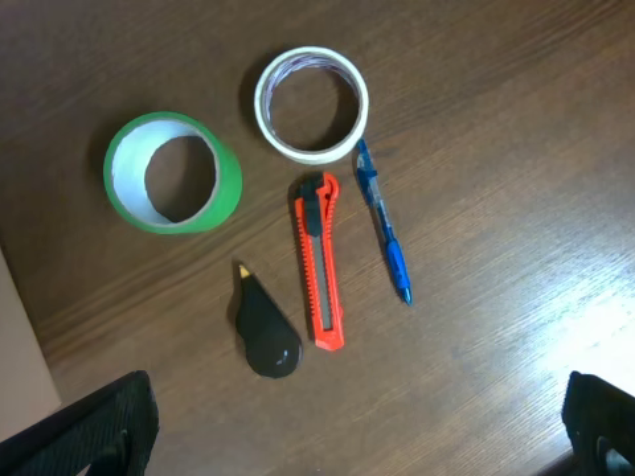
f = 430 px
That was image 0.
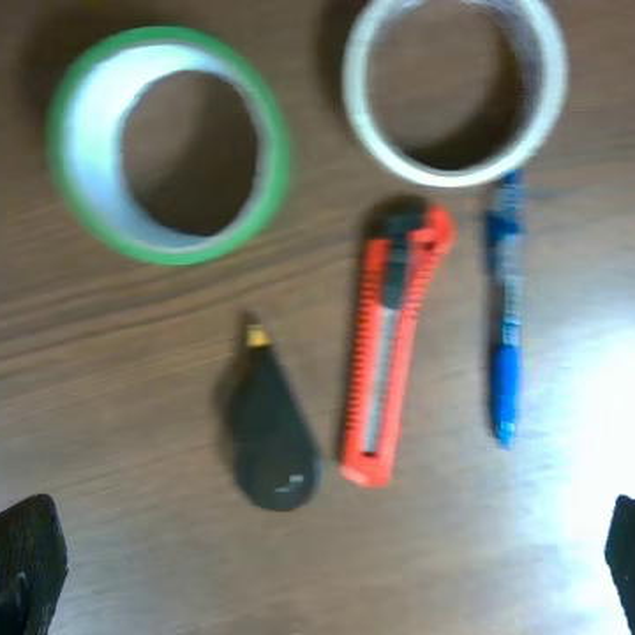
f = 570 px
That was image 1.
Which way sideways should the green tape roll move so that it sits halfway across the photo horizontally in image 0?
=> right
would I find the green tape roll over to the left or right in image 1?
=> left
